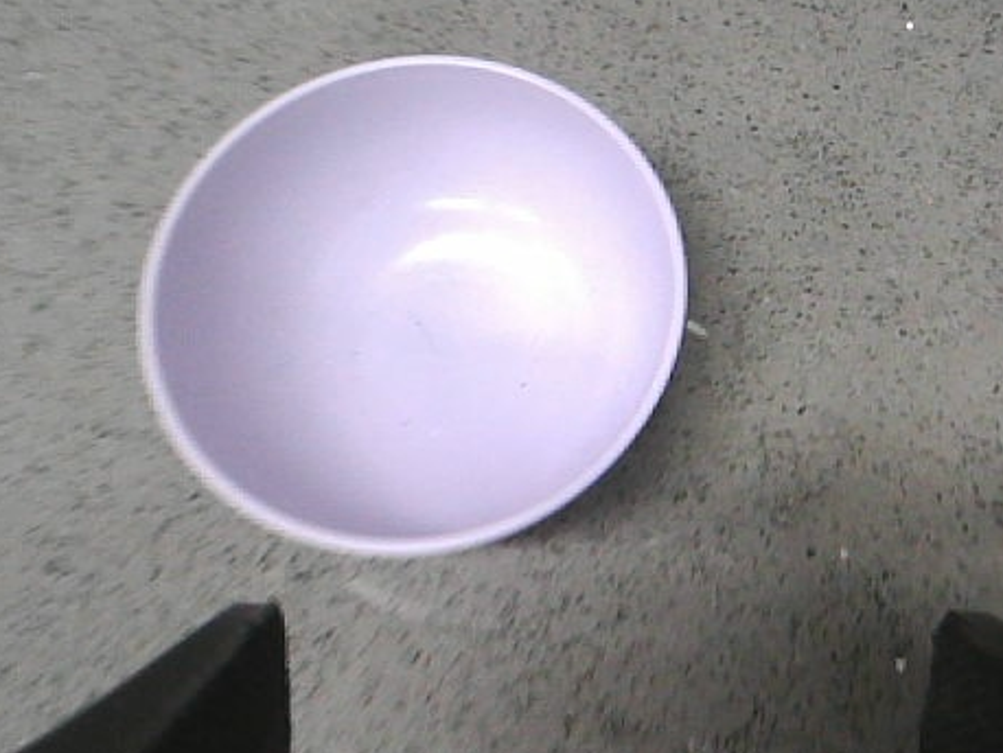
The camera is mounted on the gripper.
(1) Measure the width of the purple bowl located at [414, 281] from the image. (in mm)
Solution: approximately 135 mm
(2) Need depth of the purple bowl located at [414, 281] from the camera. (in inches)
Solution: approximately 12.6 in
